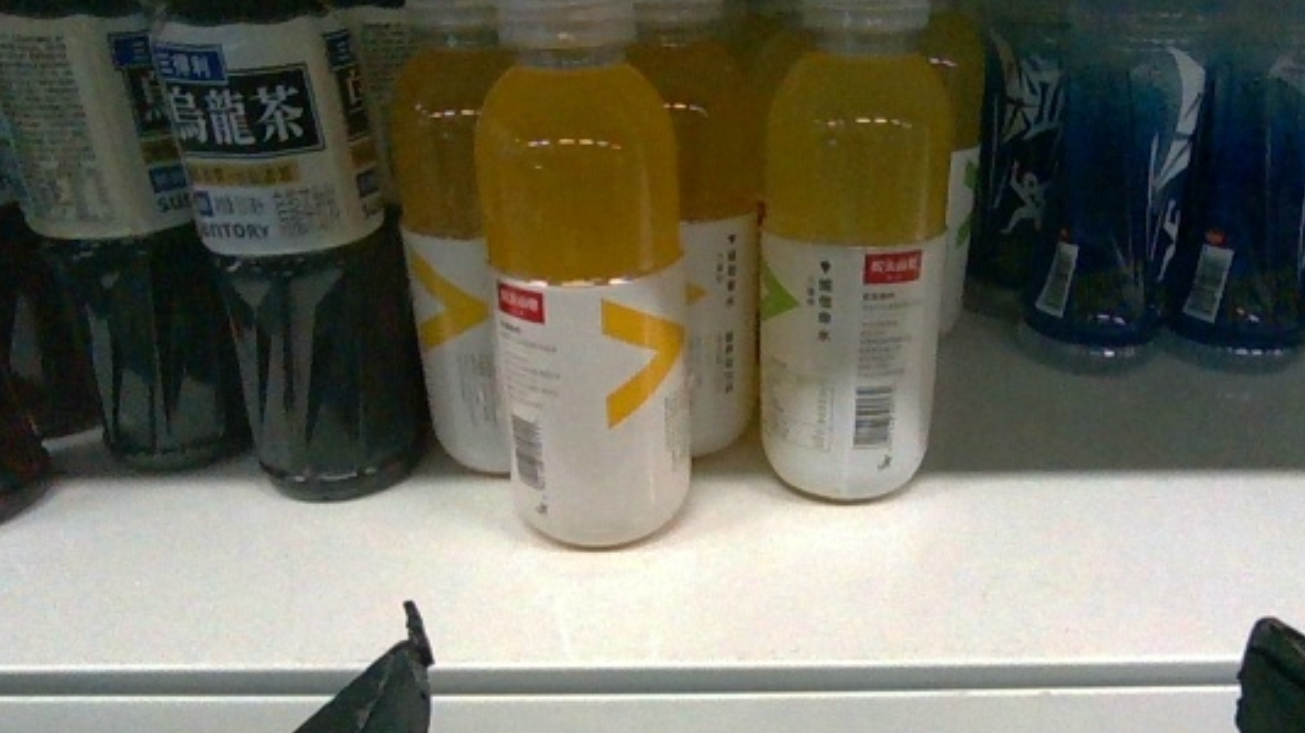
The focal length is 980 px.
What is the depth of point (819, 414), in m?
0.366
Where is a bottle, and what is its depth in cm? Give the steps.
Position in the image: (260, 69)
Endpoints: (196, 209), (374, 165)
Span in pixels = √((374 - 196)² + (209 - 165)²) = 183 px
Real span ≈ 6.1 cm
Depth = focal length × real span / span in pixels = 980 × 6.1 / 183 = 32.7 cm
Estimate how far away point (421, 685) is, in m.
0.098
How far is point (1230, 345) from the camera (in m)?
0.486
